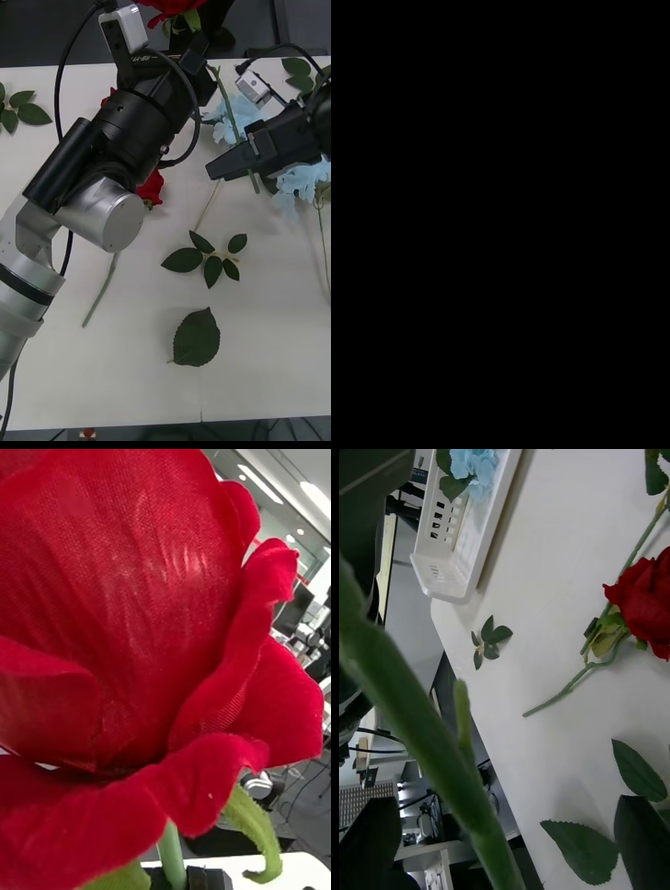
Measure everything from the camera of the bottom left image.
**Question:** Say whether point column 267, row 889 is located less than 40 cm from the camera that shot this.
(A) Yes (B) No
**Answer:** B

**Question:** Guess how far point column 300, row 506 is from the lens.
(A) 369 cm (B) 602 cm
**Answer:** B

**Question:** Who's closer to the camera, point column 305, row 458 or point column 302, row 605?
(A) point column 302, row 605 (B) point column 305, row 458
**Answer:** A

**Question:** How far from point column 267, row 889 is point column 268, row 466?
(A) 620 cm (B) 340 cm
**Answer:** A

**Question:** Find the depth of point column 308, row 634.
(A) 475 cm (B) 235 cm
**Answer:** B

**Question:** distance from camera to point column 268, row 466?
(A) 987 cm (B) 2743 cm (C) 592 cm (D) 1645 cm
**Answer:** C

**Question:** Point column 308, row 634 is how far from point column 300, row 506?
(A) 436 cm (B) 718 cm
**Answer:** A

